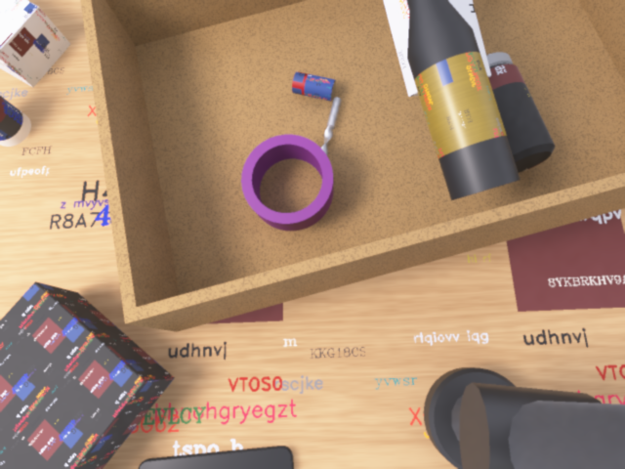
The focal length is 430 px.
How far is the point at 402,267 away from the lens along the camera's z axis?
46.8 cm

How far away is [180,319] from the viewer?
1.365ft

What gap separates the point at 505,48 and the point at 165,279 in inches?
19.66

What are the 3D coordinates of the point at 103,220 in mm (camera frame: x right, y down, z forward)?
(-253, -17, 523)

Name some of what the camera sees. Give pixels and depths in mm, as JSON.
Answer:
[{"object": "battery", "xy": [313, 86], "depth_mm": 524}]

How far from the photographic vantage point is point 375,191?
1.666 ft

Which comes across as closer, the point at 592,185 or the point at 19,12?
the point at 592,185

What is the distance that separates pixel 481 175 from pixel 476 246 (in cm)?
12.7

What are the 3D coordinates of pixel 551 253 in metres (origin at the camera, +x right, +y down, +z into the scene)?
(0.264, 0.021, 0.478)

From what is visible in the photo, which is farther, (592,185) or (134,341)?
(134,341)

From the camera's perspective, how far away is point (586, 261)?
47.3 centimetres

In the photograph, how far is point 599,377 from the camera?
44.1 cm

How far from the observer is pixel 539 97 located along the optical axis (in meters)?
0.528

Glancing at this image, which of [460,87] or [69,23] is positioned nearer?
[460,87]

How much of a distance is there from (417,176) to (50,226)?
44.6 cm

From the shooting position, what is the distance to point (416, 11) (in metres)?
0.382

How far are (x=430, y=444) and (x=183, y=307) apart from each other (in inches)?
11.01

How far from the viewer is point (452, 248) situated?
44.0 cm
